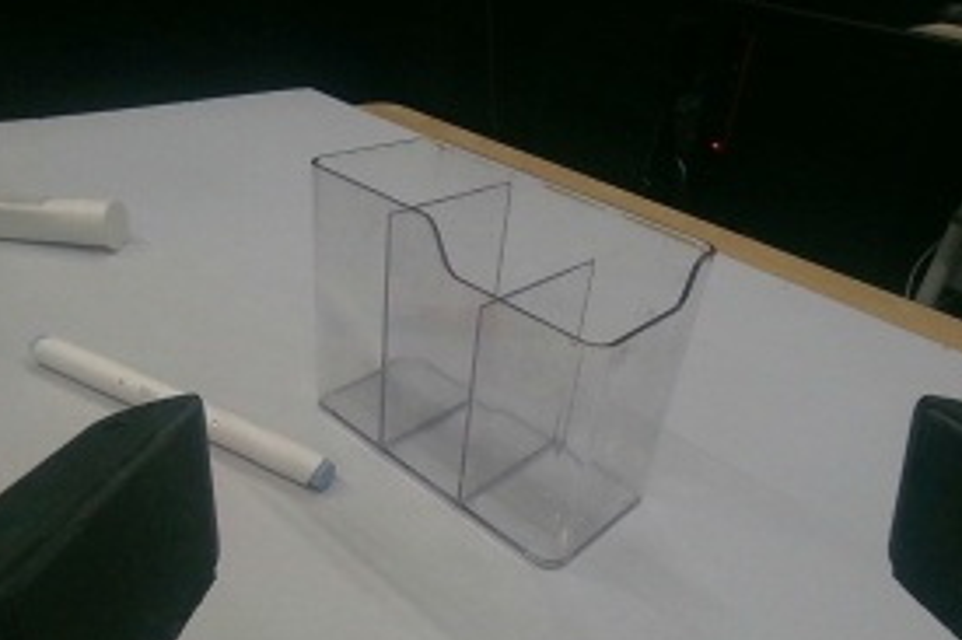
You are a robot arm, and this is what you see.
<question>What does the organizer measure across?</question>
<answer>13.1 centimetres.</answer>
